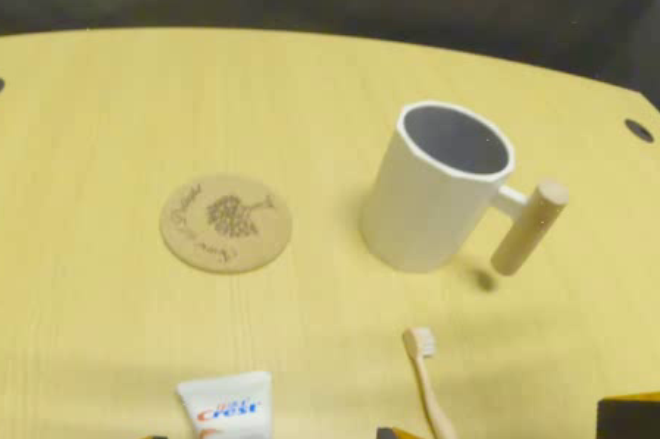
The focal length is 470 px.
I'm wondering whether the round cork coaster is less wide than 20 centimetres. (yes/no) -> Yes.
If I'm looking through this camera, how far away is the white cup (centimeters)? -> 25.4 centimetres.
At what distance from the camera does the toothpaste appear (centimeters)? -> 22.8 centimetres.
